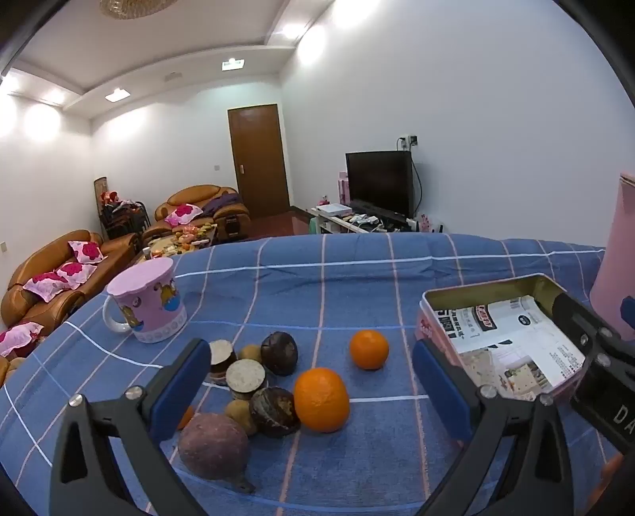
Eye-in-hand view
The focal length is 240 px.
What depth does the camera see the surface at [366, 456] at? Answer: 5.0in
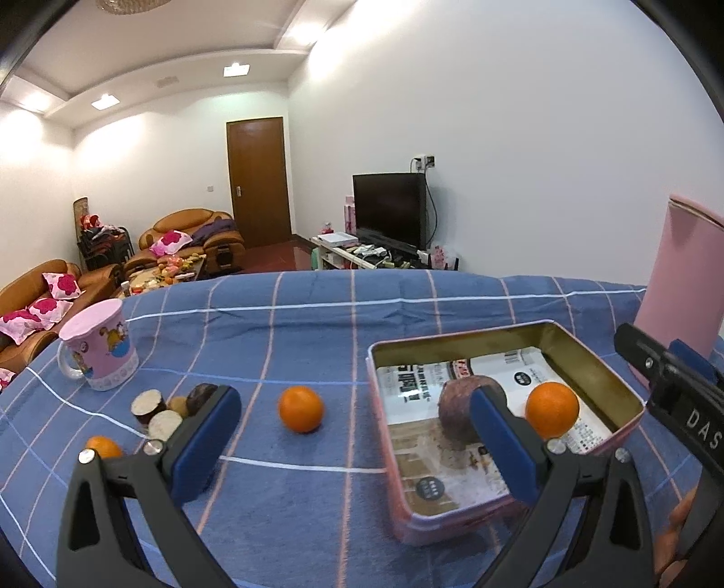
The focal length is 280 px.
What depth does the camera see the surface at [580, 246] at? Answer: 31.4in
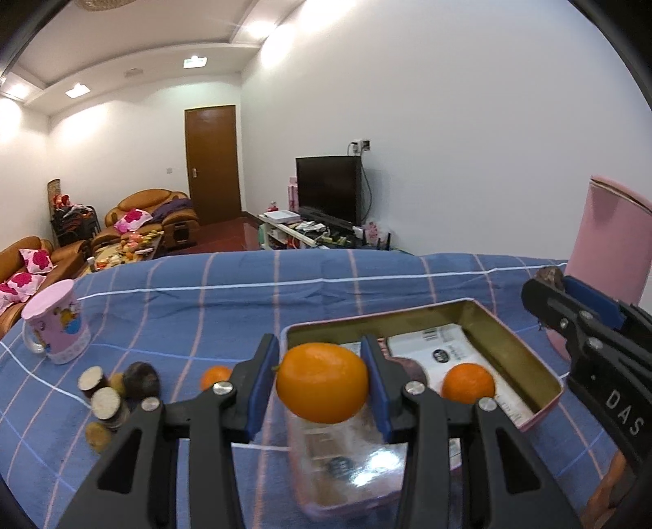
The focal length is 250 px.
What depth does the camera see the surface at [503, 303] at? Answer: 10.2in
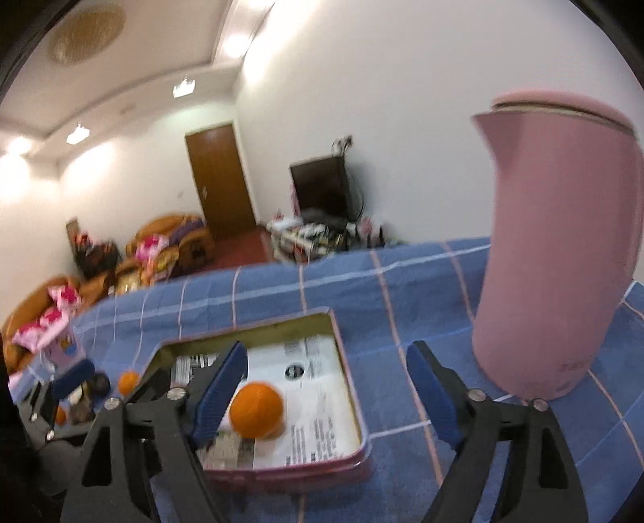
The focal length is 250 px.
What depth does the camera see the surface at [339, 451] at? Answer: 5.6in
